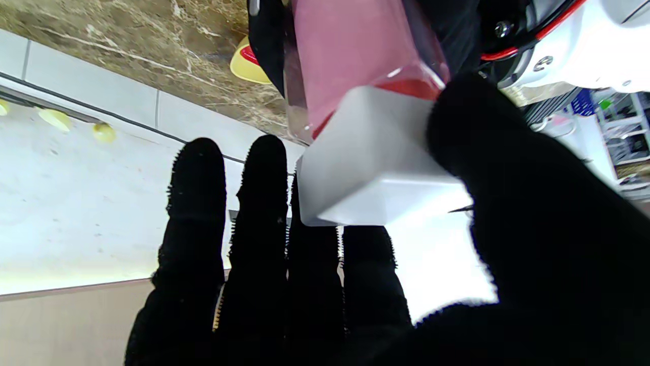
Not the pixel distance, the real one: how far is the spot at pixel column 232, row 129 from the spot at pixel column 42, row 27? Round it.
0.49 m.
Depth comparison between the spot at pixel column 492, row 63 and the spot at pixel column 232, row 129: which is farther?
The spot at pixel column 232, row 129.
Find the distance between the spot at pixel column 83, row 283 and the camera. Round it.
0.45 m.
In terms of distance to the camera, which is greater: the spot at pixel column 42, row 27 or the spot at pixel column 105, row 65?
The spot at pixel column 105, row 65.
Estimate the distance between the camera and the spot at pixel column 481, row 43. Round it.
0.18 m.
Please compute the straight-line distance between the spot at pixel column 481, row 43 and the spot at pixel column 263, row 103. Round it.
0.48 m.
